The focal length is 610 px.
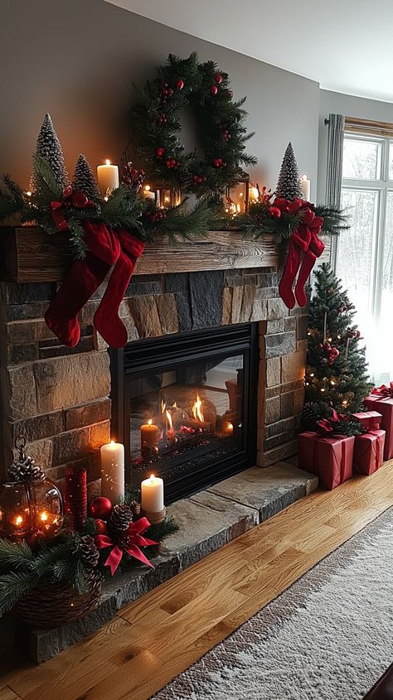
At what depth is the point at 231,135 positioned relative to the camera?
3006mm

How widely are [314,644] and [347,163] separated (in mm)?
3375

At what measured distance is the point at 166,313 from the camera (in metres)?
2.77

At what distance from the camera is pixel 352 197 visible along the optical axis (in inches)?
178

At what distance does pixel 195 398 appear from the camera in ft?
10.6

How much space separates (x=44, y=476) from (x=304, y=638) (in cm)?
110

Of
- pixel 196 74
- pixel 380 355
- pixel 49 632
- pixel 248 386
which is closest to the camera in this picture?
pixel 49 632

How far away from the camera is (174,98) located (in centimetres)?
274

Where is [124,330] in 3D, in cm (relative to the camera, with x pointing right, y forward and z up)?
(-27, 232, 7)

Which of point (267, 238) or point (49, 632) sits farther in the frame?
point (267, 238)

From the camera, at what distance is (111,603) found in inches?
88.2

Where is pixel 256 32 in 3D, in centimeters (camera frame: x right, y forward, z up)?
(29, 296, 154)

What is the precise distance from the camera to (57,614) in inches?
80.1

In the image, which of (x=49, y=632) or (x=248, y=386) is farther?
(x=248, y=386)

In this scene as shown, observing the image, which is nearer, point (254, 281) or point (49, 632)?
point (49, 632)

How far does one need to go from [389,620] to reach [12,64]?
2.51 meters

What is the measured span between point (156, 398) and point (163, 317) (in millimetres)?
460

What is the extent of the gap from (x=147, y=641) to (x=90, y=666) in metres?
0.22

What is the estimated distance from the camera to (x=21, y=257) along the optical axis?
2098mm

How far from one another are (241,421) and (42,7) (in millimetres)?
2239

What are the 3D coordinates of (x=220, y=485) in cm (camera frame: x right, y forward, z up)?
(13, 326, -73)

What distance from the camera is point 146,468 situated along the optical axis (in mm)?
2955

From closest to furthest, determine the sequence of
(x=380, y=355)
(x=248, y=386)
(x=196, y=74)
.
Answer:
(x=196, y=74), (x=248, y=386), (x=380, y=355)
